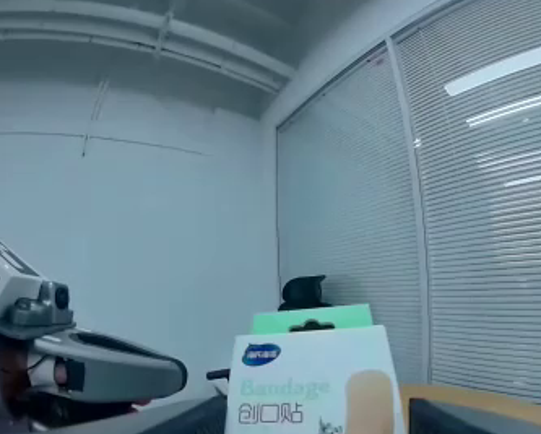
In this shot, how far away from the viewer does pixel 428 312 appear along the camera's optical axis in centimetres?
77.0

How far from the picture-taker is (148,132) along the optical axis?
1.894 metres

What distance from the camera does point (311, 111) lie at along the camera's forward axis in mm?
1734

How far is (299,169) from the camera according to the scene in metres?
1.747

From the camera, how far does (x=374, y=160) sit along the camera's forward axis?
117.8 centimetres

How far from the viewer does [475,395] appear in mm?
443

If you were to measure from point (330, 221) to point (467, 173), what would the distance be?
2.535 feet

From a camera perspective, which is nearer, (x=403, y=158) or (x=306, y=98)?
(x=403, y=158)

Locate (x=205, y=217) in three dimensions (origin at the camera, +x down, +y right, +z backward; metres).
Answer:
(-0.008, -0.491, -1.916)

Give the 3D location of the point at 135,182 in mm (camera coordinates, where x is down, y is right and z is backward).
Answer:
(-270, -956, -1756)

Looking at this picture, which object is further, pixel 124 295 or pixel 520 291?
pixel 124 295

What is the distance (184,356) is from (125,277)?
677mm

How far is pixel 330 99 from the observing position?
5.139 ft

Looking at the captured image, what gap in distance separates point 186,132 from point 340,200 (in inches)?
54.81

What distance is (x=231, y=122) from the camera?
7.415ft

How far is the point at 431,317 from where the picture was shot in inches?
29.91

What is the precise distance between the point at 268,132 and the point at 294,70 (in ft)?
1.832

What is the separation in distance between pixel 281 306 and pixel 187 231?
0.893m

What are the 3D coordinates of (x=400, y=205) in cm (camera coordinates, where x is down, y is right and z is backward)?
(-7.2, 56.4, -100.2)

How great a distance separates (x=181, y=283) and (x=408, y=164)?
5.207ft

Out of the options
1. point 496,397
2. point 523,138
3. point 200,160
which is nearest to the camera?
point 496,397

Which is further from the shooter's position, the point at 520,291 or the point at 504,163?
the point at 504,163

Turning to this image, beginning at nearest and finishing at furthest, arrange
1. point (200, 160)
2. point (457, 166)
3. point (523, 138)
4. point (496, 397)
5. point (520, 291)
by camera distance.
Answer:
1. point (496, 397)
2. point (520, 291)
3. point (523, 138)
4. point (457, 166)
5. point (200, 160)
